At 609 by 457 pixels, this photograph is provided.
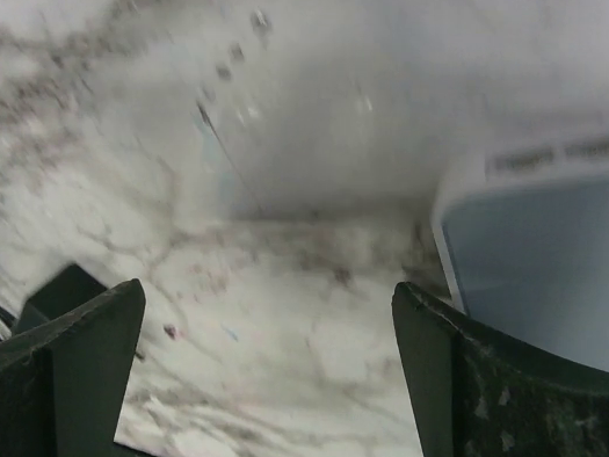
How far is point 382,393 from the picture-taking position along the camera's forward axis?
7.54 inches

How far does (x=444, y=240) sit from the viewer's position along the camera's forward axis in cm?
11.4

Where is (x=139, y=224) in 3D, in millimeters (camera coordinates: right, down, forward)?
(-68, -2, 184)

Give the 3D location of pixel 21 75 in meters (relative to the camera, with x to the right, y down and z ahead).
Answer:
(-0.104, -0.056, 0.161)

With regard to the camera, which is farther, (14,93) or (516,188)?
(14,93)

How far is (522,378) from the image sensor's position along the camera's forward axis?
70 mm

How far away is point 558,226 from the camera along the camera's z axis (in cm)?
10.2

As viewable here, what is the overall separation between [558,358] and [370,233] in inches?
2.82

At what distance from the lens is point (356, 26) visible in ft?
0.37

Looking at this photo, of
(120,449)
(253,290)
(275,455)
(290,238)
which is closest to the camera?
(290,238)

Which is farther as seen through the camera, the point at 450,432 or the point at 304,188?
the point at 304,188

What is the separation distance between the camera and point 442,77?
0.373 ft

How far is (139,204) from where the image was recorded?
0.583 ft

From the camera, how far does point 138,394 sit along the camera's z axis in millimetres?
275

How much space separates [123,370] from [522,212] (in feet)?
0.37

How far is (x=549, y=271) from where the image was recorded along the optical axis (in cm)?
10.9

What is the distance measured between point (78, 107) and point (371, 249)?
11.6 centimetres

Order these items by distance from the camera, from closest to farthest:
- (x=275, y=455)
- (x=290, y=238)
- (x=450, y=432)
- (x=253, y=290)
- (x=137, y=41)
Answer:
(x=450, y=432), (x=137, y=41), (x=290, y=238), (x=253, y=290), (x=275, y=455)

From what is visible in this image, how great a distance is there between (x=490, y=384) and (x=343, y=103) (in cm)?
8.0

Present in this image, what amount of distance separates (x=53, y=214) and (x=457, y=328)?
0.18m

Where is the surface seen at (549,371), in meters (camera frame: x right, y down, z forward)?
(0.040, 0.023, 0.075)

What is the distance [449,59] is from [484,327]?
0.208ft

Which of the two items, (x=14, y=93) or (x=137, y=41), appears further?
(x=14, y=93)
